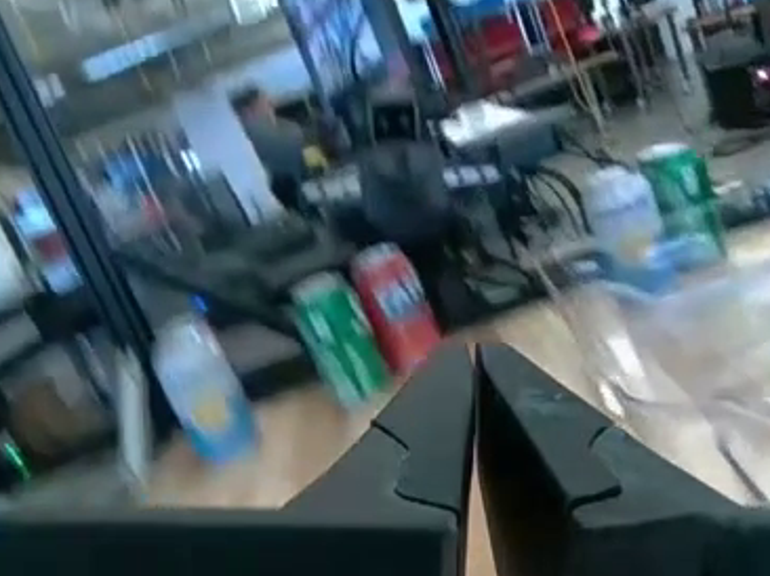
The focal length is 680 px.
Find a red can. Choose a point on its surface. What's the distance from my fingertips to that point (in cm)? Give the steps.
Where the fingertips would meet: at (472, 372), depth ~ 10.9 cm
Red can: at (386, 282), depth ~ 68.4 cm
Forward = object depth - fingertip depth = 68.4 - 10.9 = 57.5 cm
Right of the fingertips ~ -3.1 cm
Down from the fingertips ~ 0.7 cm
Distance = sqrt(forward**2 + right**2 + down**2) = sqrt(57.5**2 + (-3.1)**2 + 0.7**2) = 57.6 cm
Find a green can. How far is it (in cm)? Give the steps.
Position in the image: (331, 316)
Edge pixels: (309, 277), (369, 398)
Span in the image = sqrt((369 - 309)**2 + (398 - 277)**2) = 135 px
Actual span ~ 13.2 cm
Distance from the camera = focal length * actual span / span in the image = 680 * 13.2 / 135 = 66.5 cm
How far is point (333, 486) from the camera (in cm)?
6.2
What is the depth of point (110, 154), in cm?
425.5
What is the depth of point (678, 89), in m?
4.88
